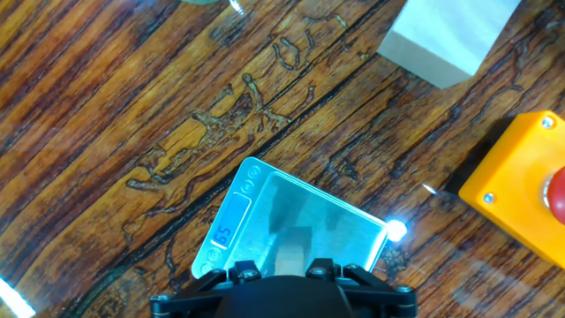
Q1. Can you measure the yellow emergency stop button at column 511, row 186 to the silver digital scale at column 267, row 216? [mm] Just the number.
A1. 165

